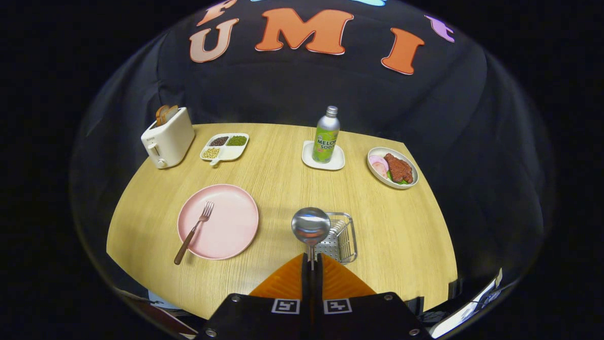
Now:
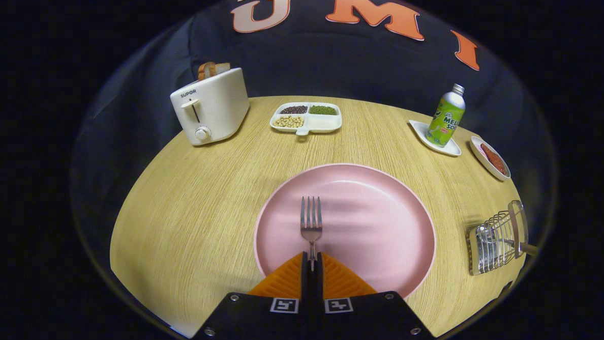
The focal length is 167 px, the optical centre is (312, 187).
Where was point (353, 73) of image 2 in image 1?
[276, 99]
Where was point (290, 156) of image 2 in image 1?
[206, 177]
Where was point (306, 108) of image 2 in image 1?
[227, 139]
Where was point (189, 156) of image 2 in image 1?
[155, 175]
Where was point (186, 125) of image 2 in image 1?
[152, 156]
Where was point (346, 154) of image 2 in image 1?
[236, 176]
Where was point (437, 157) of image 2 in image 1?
[311, 173]
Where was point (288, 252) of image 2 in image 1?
[192, 228]
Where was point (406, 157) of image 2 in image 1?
[279, 175]
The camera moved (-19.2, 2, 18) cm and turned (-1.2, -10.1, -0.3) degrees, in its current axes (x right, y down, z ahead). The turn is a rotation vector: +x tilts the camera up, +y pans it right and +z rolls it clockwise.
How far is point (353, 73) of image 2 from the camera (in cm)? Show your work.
Match in image 1: (276, 99)
Lens distortion: too large to triangulate
Depth by eye ~ 45.4 cm
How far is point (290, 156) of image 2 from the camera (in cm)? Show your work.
Match in image 1: (206, 177)
Lens distortion: too large to triangulate
Depth by eye ~ 27.6 cm
